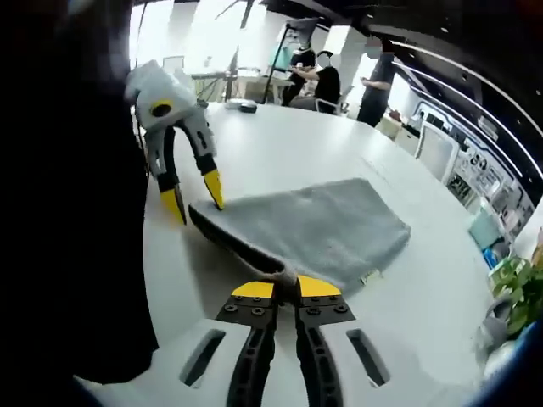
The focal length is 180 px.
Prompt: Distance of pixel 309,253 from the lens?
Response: Pixel 309,253 has a depth from the camera of 21.2 centimetres.

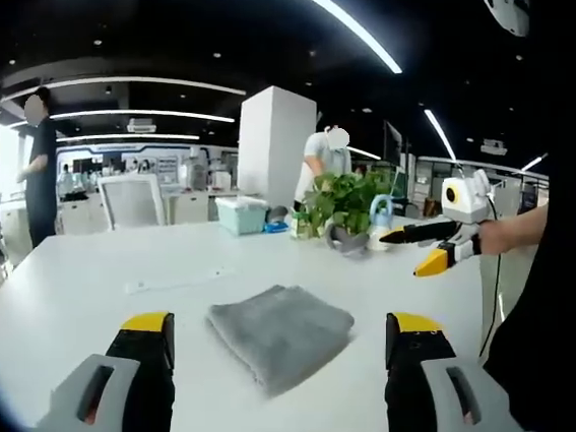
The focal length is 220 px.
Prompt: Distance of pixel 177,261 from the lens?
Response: Pixel 177,261 has a depth from the camera of 55.6 centimetres.

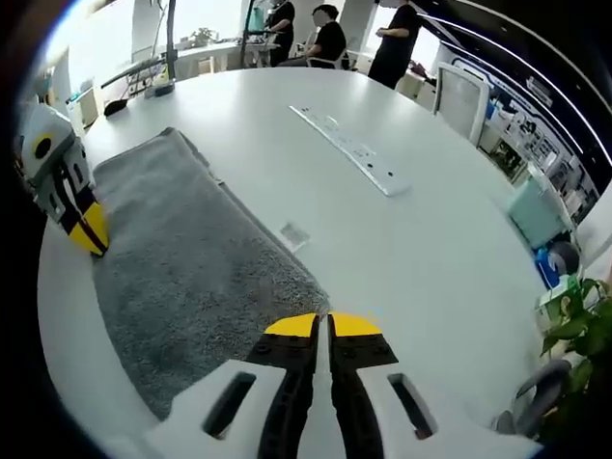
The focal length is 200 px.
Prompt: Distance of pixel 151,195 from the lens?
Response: Pixel 151,195 has a depth from the camera of 18.3 centimetres.

